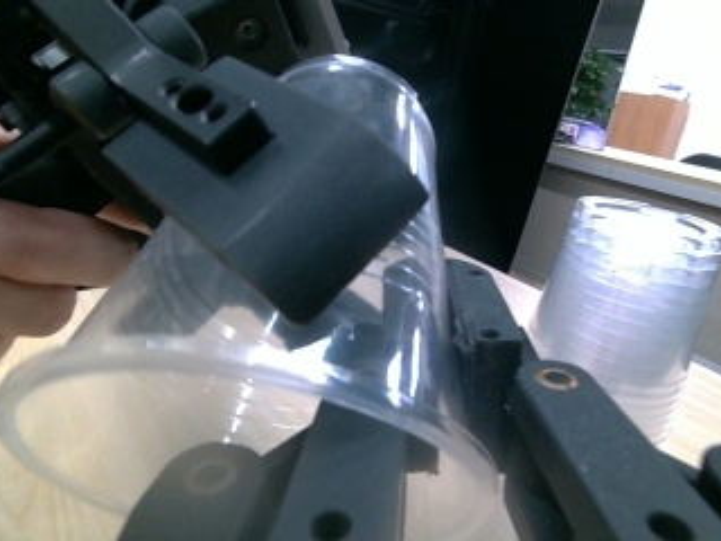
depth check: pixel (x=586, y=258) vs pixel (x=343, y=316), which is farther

pixel (x=586, y=258)

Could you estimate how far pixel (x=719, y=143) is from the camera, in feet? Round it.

5 feet

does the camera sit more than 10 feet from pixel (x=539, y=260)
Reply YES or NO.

NO

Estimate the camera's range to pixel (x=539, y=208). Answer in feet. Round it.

6 feet

